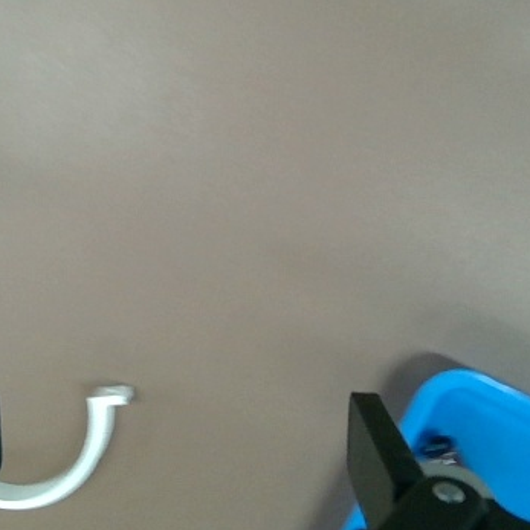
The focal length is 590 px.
Q: how far ahead of the gripper tips is the white curved clip at (3, 495) along its axis
A: 0.316 m
Q: Identify whether the white curved clip at (3, 495) is left or right of the gripper in the image.
A: left
Q: In the image, to point at the white curved clip at (3, 495), up or down for the end effector?
A: down
